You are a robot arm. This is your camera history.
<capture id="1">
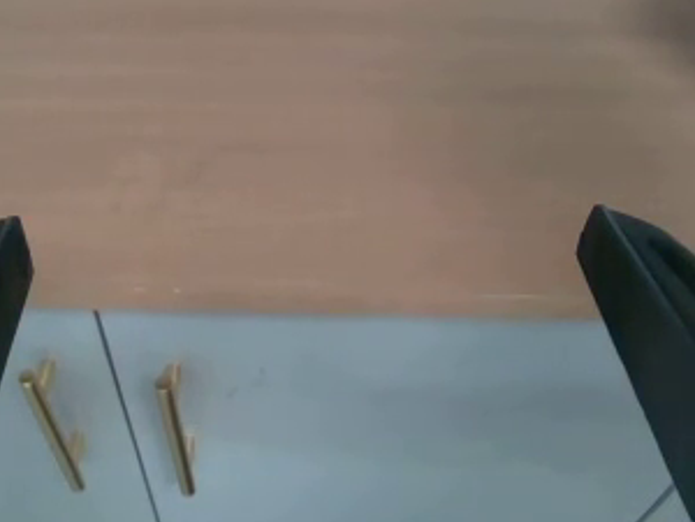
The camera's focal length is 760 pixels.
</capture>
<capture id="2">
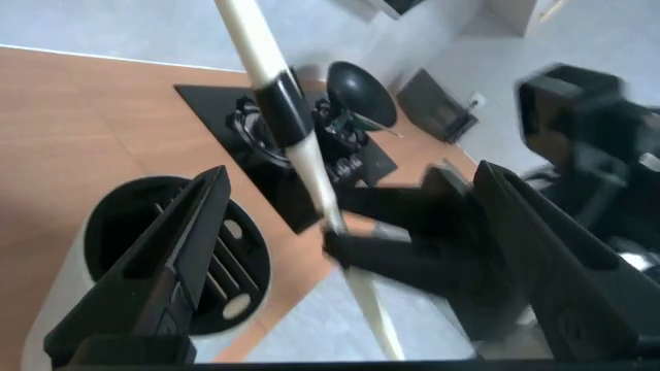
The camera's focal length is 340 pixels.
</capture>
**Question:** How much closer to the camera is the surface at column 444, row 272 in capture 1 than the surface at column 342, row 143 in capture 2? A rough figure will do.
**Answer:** 42cm

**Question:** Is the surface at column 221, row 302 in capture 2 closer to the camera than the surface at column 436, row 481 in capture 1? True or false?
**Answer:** true

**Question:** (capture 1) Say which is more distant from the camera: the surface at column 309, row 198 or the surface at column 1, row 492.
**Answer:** the surface at column 1, row 492

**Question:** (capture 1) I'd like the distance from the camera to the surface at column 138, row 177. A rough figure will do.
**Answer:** 43cm

